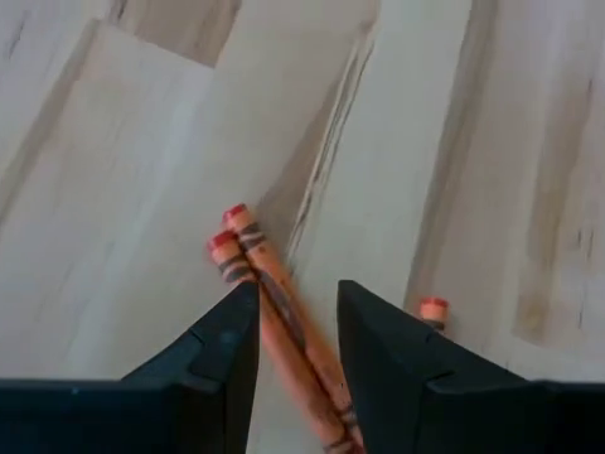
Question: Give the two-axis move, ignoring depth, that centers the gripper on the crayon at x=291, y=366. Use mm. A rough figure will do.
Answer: 2 mm left, 24 mm down.

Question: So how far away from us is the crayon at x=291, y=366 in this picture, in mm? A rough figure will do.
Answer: 121 mm.

